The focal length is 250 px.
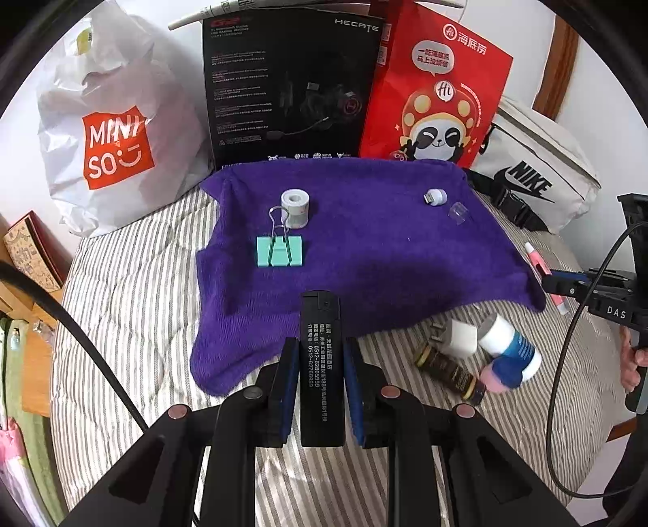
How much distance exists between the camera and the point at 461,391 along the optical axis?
0.563 ft

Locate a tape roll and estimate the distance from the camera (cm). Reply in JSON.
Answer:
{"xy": [295, 208], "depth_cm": 23.8}

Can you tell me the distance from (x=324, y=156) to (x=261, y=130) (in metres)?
0.101

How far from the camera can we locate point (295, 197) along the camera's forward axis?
248mm

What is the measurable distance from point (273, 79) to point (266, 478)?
384 millimetres

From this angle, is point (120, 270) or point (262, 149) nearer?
point (120, 270)

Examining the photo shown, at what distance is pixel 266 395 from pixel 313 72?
31.9 centimetres

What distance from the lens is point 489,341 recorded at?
185 millimetres

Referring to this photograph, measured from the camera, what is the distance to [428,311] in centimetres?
21.5

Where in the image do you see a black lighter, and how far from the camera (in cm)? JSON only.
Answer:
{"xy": [321, 365], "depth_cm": 11.2}

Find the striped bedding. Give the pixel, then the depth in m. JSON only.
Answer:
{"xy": [134, 304], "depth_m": 0.197}

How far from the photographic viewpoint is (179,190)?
27.1 centimetres

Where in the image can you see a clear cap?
[457, 213]

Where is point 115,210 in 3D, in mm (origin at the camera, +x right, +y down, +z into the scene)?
(-247, -86, 215)

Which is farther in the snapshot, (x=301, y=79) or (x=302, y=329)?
(x=301, y=79)

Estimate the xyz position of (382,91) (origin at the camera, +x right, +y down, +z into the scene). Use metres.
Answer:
(0.081, -0.244, 0.242)

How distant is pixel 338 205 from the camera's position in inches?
11.22

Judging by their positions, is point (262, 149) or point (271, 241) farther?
point (262, 149)

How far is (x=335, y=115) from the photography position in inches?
10.82

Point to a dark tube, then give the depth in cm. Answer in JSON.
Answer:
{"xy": [450, 371], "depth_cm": 18.0}

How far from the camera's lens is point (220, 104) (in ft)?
0.730

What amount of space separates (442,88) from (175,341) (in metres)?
0.444

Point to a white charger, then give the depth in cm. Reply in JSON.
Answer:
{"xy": [462, 338], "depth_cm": 18.2}
